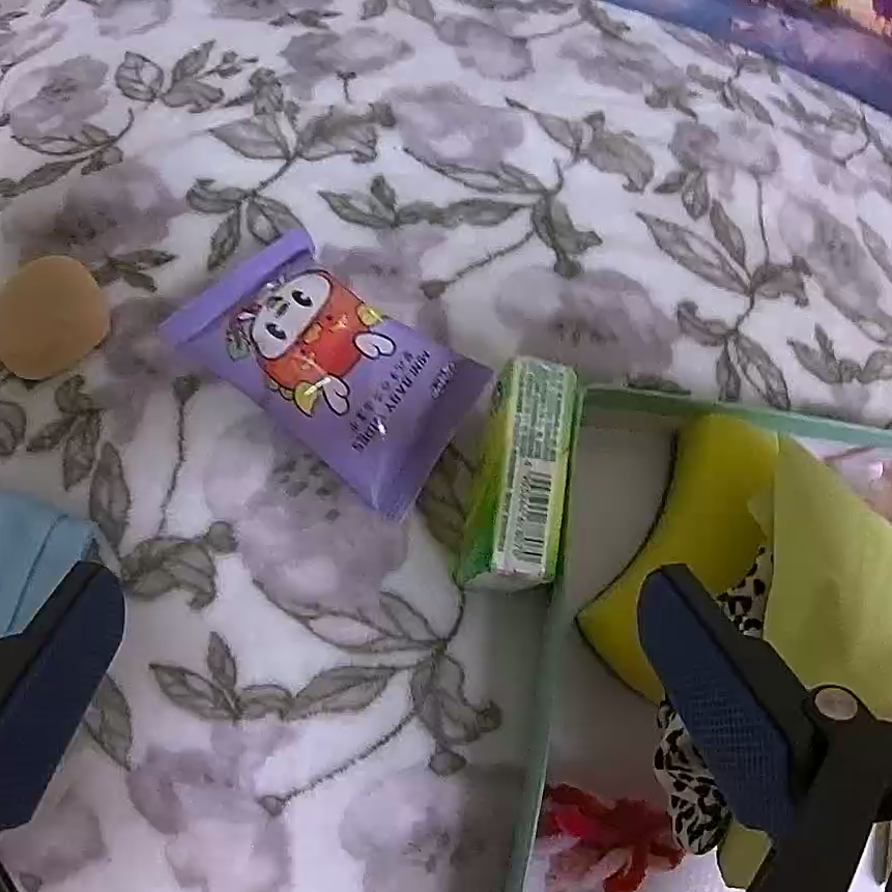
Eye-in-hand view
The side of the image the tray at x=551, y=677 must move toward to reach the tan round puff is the left.
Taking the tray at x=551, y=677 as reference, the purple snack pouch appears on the left side in the photo.
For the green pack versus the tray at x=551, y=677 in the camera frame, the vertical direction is up.
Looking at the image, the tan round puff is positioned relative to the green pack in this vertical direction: up.
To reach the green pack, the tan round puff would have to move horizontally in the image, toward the right.
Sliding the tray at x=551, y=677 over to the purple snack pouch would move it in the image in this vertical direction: up.
